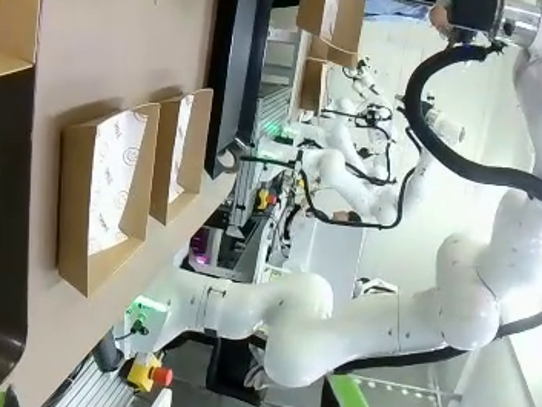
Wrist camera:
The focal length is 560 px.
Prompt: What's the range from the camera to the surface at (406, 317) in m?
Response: 0.974 m

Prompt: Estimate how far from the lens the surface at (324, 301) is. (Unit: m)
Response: 1.082 m

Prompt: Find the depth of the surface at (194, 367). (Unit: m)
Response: 4.358 m

